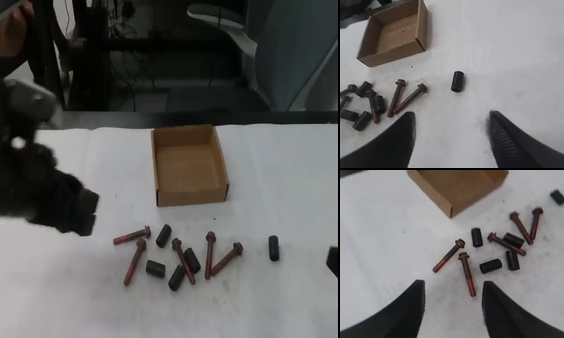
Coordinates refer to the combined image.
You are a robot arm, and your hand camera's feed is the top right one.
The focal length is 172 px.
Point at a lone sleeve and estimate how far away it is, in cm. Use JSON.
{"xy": [457, 81], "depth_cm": 28.6}
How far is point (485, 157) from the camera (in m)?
0.229
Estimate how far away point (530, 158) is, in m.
0.066
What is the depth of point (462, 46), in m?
0.342
